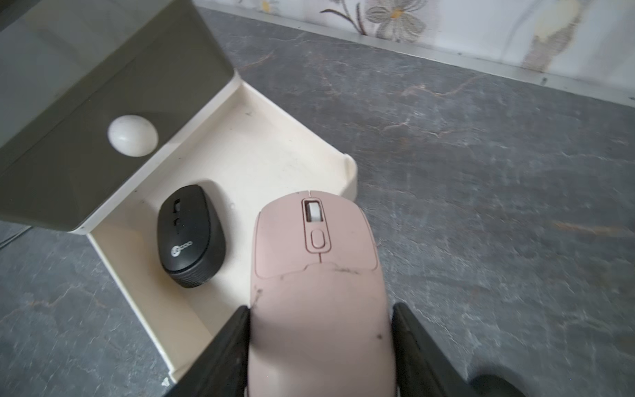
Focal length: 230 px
Which is further off, the white knob at 132,135 or the pink mouse at 318,268?
[1] the pink mouse
[2] the white knob
2

Which of the two, the olive-grey top tier at 88,95 or the point at 120,173, is further from the camera?
[1] the olive-grey top tier at 88,95
[2] the point at 120,173
2

Less than 0.6 metres from the camera: is that where the point at 271,148 is?
[1] No
[2] Yes
2

How much distance separates the camera from the point at 218,145?
[1] 0.19 metres
[2] 0.28 metres
2

How far off is the point at 417,245 from whoever took this picture?
[1] 0.16 metres
[2] 0.28 metres
2

